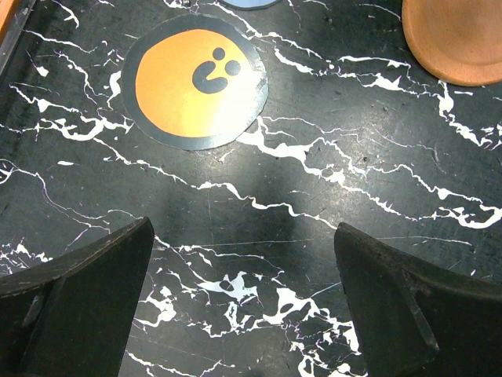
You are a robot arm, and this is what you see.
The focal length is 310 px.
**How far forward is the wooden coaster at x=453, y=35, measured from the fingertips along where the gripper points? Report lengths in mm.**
105 mm.

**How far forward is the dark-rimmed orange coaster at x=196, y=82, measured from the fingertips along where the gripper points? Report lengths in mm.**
93 mm.

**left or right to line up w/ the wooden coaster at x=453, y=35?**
Right.

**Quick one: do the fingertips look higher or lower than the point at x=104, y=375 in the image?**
Higher.

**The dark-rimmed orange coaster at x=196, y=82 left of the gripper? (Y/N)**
Y.

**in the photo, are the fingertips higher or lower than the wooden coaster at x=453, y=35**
Lower.

